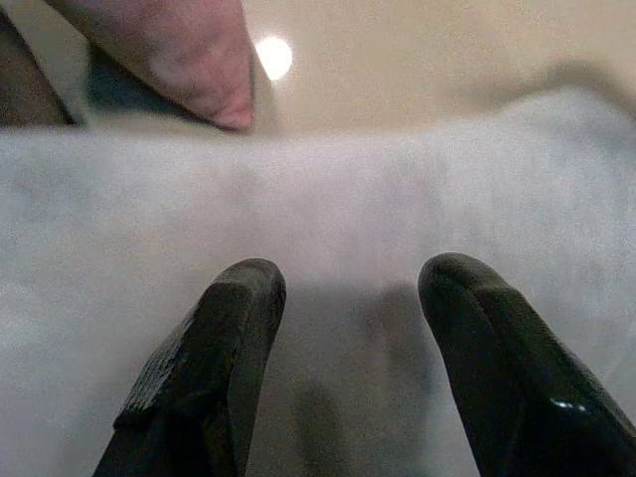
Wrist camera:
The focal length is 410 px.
depth of the surface at (146, 50)
Answer: 27.4 cm
Is it the grey pillow @ (328, 209) or the surface at (250, 270) that's farther from the camera?
Answer: the grey pillow @ (328, 209)
If you measured straight from the surface at (146, 50) to the grey pillow @ (328, 209) with a ruler, what would you get?
Answer: 21.3 cm
Report the point-to-point distance between the surface at (555, 203) and the surface at (284, 181).
Answer: 10.6 cm
What distance is there between the surface at (250, 270) and the surface at (158, 201)?
Answer: 7.1 cm
